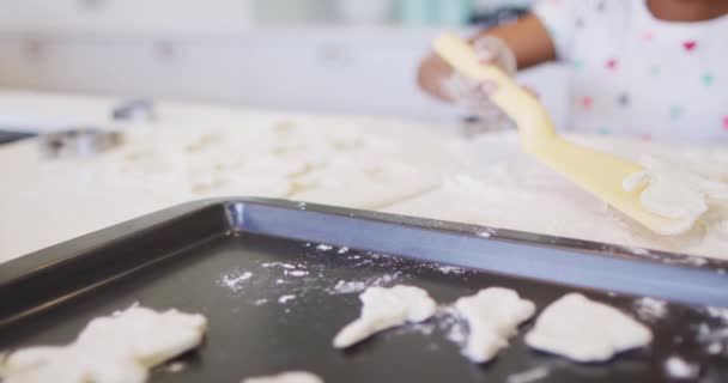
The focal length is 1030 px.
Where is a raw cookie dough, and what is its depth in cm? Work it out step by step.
Position in the image: (586, 330)
Endpoints: (534, 327), (651, 334)
Size in the image = √((651 − 534)² + (334 − 327)²) = 117 px
Physical size ≈ 6.8 cm
Depth = focal length × physical size ÷ size in the image = 1030 × 6.8 ÷ 117 = 59.9 cm
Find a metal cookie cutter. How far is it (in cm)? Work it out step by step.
Position in the image: (78, 141)
Endpoints: (41, 145), (122, 138)
Size in the image = √((122 − 41)² + (145 − 138)²) = 81 px
Physical size ≈ 7.3 cm
Depth = focal length × physical size ÷ size in the image = 1030 × 7.3 ÷ 81 = 92.8 cm
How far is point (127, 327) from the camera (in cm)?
61.5
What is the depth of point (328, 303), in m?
0.634
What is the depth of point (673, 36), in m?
0.928
